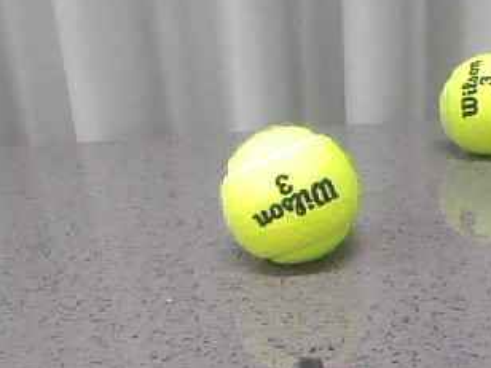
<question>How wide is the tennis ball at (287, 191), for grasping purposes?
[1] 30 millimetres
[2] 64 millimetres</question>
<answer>2</answer>
